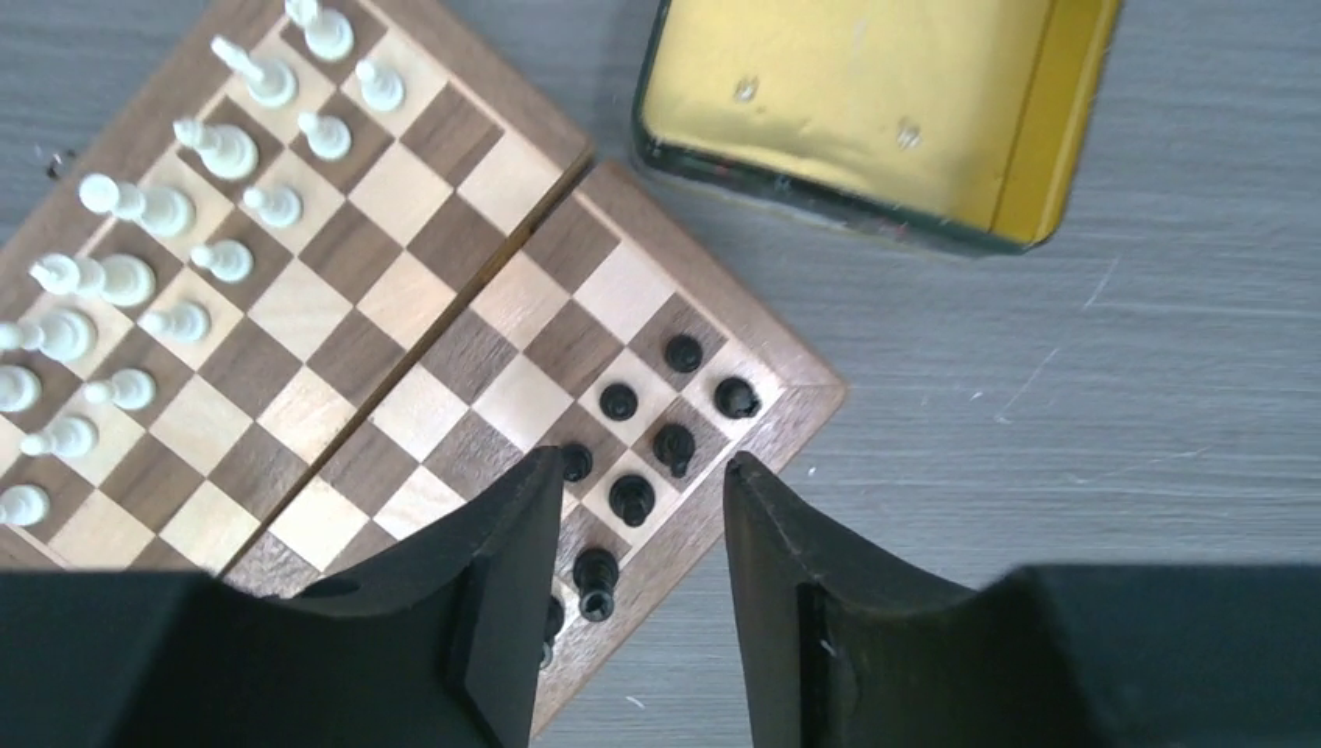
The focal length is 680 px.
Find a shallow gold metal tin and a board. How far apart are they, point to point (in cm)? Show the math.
Shallow gold metal tin: at (887, 109), depth ≈ 30.2 cm
Board: at (424, 206), depth ≈ 26.6 cm
Difference across the image ≈ 20.3 cm
Depth difference = 30.2 - 26.6 = 3.6 cm
Straight-line distance = √(difference across the image² + depth difference²) = √(20.3² + 3.6²) = 20.6 cm
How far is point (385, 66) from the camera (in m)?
0.261
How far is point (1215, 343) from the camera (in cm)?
32.6
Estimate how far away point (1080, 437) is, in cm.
32.5
